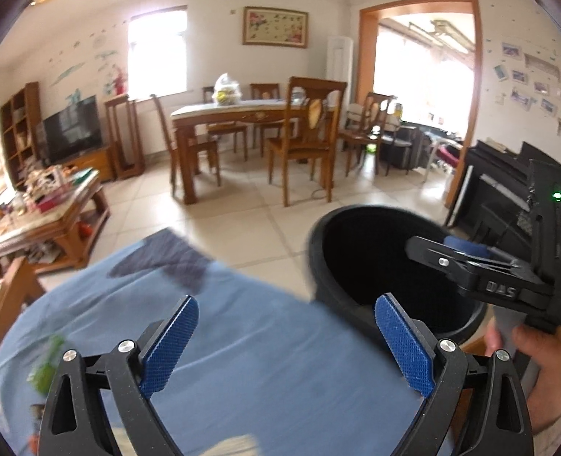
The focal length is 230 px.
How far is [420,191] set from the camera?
2.226m

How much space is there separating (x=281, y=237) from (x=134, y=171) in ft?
7.595

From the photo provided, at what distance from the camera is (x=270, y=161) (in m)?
2.048

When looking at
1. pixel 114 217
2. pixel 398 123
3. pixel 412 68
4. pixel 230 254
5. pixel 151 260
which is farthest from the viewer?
pixel 412 68

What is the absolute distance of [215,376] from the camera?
155 mm

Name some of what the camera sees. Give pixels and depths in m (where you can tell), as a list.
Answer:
- black piano [506,174]
- blurred green wrapper [46,371]
- cluttered wooden coffee table [42,212]
- bin [343,249]: 0.373 m
- blue cloth [265,360]: 0.169 m

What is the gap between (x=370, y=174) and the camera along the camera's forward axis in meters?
2.483

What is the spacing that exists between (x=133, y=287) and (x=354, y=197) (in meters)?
1.977

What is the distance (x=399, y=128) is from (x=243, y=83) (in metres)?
2.167

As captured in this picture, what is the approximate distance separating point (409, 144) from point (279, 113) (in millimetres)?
1791

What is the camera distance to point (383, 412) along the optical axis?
0.405 feet

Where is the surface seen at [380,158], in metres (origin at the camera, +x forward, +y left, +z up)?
(2.689, -1.286, 0.907)

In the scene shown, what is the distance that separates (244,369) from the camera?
16.2 cm

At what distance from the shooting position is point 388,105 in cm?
207.9

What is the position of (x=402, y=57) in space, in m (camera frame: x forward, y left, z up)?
(2.902, -2.224, 3.194)

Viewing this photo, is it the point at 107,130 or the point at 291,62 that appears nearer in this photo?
the point at 107,130

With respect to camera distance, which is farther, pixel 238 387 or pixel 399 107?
pixel 399 107

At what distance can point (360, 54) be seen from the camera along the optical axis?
2605mm
